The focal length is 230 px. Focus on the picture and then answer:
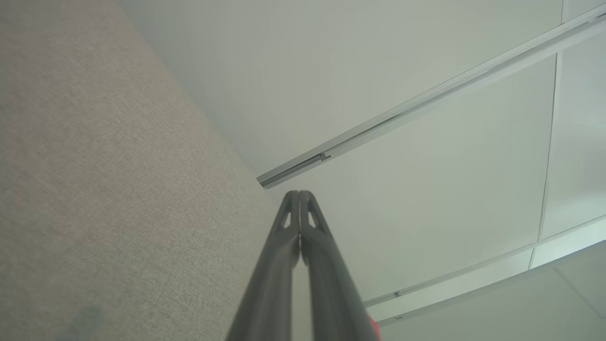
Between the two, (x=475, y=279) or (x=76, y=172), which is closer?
(x=76, y=172)

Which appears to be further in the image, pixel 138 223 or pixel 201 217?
pixel 201 217

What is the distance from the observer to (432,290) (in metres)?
1.175

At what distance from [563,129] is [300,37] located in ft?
2.964

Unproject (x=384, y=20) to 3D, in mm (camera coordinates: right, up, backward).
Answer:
(202, 357, -566)

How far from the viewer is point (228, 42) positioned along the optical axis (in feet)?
1.879

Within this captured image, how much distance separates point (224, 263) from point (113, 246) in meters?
0.113

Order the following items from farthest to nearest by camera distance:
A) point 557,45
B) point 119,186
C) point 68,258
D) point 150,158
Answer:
point 557,45 > point 150,158 > point 119,186 > point 68,258

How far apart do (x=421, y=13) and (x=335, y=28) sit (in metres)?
0.212

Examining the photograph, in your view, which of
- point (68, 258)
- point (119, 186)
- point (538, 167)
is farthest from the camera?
point (538, 167)

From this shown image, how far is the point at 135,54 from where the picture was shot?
0.930 ft

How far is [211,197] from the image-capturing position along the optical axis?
284mm

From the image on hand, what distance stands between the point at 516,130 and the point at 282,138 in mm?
761

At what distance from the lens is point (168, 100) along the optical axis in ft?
0.984

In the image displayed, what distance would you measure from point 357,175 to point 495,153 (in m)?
0.477

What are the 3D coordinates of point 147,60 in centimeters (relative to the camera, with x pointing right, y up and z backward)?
(-20.2, 13.9, -30.3)

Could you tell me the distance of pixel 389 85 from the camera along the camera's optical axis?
659mm

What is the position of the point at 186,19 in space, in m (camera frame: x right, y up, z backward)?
(-0.268, 0.342, -0.536)

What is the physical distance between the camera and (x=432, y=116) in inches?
28.05

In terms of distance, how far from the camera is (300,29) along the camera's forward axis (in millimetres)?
569

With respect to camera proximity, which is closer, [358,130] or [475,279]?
[358,130]

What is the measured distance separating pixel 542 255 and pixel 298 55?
144.9 centimetres

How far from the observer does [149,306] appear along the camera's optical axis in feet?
0.544
